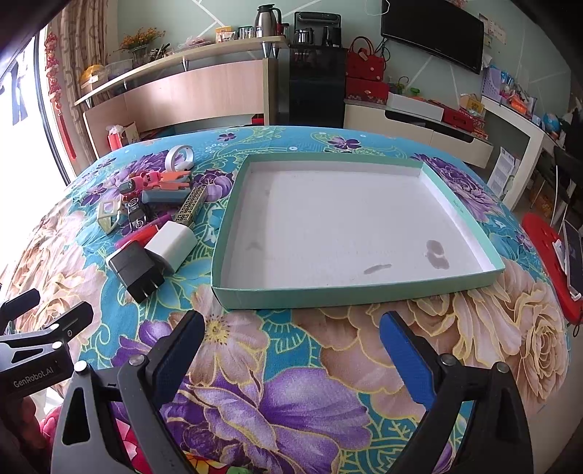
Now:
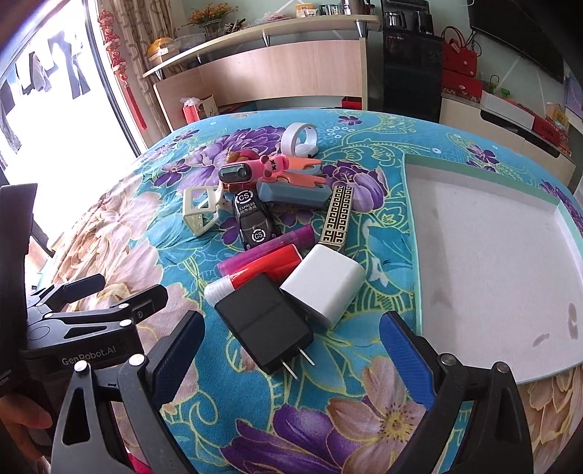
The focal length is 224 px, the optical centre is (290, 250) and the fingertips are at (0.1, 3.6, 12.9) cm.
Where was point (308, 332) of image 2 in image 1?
[154, 269]
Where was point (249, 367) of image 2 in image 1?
[128, 301]
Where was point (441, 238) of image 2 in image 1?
[266, 208]
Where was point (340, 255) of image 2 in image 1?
[177, 224]
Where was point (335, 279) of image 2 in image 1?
[171, 237]
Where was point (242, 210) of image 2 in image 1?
[131, 210]
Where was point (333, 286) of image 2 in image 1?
[170, 241]
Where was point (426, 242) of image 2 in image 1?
[253, 212]
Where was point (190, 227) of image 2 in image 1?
[103, 228]
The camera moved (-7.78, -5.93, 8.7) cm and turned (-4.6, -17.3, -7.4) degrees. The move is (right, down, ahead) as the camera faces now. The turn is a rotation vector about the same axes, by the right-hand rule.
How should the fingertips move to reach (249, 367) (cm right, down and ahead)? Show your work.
Same point in image 1: (128, 301)
Lens distortion: significant, but it mostly cancels in the depth
With the camera's turn undone = (128, 301) rotated by (4.6, 17.3, 7.4) degrees = (213, 262)
Disparity in y = 262 - 367 = -105 px
Pixels from centre = 262 - 250 = 12 px
Depth = (focal length * move down - pixels from centre * move ahead) / disparity = (224 * (-5.93) - 12 * 8.7) / (-105) = (-1328.32 - 104.4) / (-105) = -1432.72 / (-105) = 13.6 cm
Right of the camera: about -2.8 cm
Down from the camera: about 7.9 cm
Offset = (right, down, depth) - fingertips = (-2.8, 7.9, 13.6) - (0.1, 3.6, 12.9) = (-2.9, 4.3, 0.7) cm
Would closing now pinch that exact spot? no
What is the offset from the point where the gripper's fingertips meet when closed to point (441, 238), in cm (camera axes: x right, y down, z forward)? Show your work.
Same point in image 1: (266, 208)
Lens distortion: too large to triangulate
Depth by eye: about 16.8 cm
Right of the camera: about 13.6 cm
Down from the camera: about -1.1 cm
Offset = (right, down, depth) - fingertips = (13.6, -1.1, 16.8) - (0.1, 3.6, 12.9) = (13.5, -4.7, 3.9) cm
Would closing now pinch that exact spot? no
